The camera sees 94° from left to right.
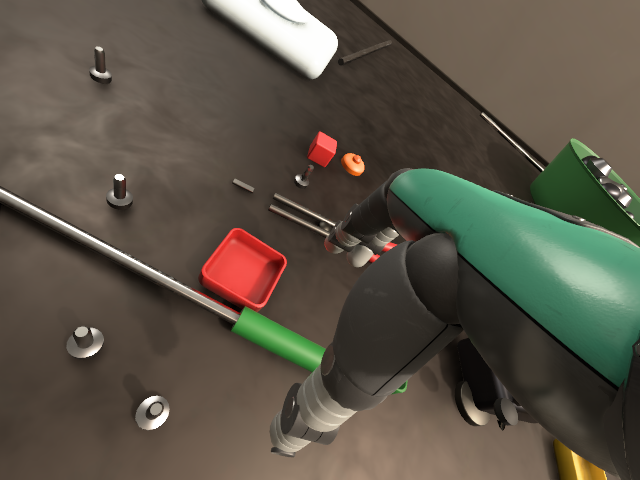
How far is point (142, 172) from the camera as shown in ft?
1.062

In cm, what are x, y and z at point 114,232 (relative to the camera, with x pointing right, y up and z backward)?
(-19.3, 0.7, -27.8)

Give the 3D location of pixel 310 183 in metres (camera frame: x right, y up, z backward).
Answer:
(-0.014, 0.086, -0.452)

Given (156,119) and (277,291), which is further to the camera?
(156,119)

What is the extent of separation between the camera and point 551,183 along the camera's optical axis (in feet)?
2.858

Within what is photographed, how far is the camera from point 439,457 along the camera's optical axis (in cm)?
32.5

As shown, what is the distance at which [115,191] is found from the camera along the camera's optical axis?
27.8 centimetres

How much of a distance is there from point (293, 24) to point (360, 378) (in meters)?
0.675

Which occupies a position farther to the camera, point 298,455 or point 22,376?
point 298,455

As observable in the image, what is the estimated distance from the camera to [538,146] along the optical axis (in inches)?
49.01

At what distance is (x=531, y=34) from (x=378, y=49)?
0.568m

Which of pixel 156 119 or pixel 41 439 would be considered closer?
pixel 41 439

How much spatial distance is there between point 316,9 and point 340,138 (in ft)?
1.822

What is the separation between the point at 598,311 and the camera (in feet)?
0.186

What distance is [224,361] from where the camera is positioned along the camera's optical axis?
0.269m

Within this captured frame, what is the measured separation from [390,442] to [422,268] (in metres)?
0.297

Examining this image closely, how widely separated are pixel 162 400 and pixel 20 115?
307 mm

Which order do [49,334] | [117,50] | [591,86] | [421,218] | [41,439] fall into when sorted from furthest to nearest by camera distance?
[591,86], [117,50], [49,334], [41,439], [421,218]

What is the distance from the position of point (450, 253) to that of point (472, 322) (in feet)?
0.069

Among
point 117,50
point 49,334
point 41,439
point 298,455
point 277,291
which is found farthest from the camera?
point 117,50

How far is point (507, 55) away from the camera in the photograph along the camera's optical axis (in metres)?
1.075

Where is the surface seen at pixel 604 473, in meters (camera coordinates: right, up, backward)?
(0.393, -0.322, -0.409)

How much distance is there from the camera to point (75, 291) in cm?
24.1
